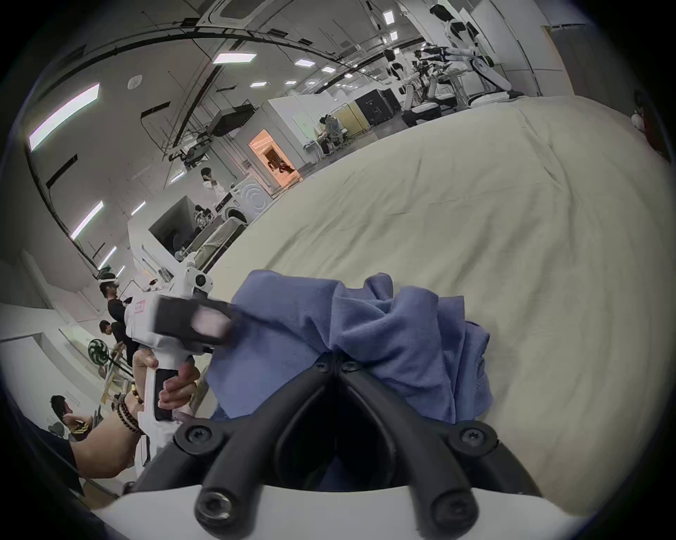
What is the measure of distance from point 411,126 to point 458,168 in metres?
3.569

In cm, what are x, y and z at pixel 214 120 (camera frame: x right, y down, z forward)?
(-401.8, -488.9, 441.5)

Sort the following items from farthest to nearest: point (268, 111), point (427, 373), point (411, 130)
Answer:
point (268, 111), point (411, 130), point (427, 373)

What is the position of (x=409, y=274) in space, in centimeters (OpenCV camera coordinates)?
(6.4, 0.3, 17.1)

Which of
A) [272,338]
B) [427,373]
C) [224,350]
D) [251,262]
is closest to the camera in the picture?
[427,373]

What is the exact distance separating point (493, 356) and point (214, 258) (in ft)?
6.806

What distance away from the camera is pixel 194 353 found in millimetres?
171

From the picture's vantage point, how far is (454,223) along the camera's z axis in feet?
0.590

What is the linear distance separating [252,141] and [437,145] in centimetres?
835.6

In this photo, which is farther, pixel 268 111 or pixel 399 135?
pixel 268 111

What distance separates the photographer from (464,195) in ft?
0.651

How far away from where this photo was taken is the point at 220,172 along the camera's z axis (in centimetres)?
640.0

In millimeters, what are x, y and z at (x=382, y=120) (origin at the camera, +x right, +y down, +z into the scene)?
(1688, -5671, 6031)

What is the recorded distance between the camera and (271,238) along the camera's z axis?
528 mm

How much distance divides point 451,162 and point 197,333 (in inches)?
16.46

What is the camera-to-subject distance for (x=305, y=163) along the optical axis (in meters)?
6.522

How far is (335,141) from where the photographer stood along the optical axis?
557.4 centimetres

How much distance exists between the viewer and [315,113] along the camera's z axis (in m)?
6.211

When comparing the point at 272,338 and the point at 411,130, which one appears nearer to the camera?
the point at 272,338

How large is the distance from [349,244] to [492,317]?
0.639 feet

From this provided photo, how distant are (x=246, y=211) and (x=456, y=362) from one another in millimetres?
2887

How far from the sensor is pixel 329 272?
0.803 feet

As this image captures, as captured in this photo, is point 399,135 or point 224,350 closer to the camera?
point 224,350
